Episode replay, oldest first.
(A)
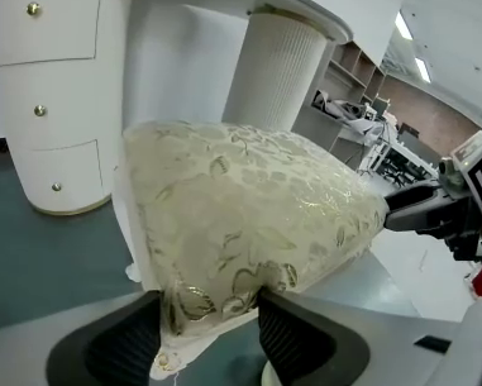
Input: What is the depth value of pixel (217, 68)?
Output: That's 80.2 centimetres.
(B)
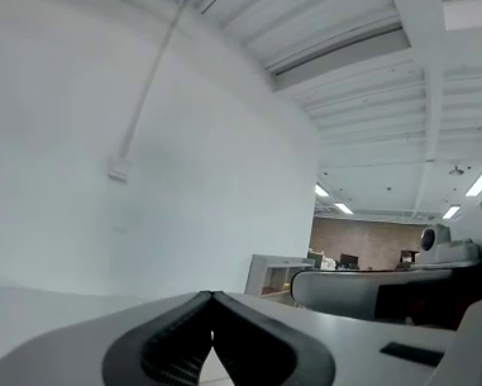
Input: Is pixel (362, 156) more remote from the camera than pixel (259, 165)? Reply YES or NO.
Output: YES
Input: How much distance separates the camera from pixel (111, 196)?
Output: Roughly 71.7 centimetres.
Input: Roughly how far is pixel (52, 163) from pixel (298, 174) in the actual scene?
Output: Somewhere around 187.1 centimetres.
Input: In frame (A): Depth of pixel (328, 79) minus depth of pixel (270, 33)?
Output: 68.5 centimetres behind.
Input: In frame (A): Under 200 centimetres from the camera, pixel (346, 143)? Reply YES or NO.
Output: YES
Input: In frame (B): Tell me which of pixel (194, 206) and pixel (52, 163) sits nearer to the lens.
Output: It's pixel (52, 163).
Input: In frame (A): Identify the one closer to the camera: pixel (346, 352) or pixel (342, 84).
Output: The nearer one is pixel (346, 352).
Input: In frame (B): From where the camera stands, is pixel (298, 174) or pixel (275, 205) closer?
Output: It's pixel (275, 205).
